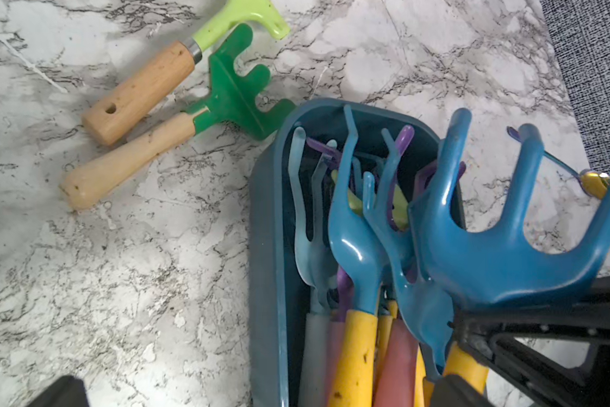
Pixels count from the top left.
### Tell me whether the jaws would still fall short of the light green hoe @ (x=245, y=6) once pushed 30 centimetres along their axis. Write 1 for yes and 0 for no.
0

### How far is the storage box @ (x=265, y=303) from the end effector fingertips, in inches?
It measures 4.8 inches.

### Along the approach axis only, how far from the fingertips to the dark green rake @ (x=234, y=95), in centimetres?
Still 20.5 centimetres.

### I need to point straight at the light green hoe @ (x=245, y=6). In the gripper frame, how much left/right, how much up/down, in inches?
Go 0.2 inches to the left and 3.0 inches up.

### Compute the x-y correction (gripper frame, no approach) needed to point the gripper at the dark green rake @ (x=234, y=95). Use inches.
The sideways and vertical offset from the gripper's axis to the dark green rake @ (x=234, y=95) is 0.5 inches to the left and 0.9 inches up.

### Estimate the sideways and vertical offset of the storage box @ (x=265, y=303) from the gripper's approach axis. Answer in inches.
The alignment correction needed for the storage box @ (x=265, y=303) in gripper coordinates is 0.3 inches to the right and 2.7 inches down.

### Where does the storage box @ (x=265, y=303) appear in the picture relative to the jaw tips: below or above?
In the picture, the storage box @ (x=265, y=303) is above the jaw tips.

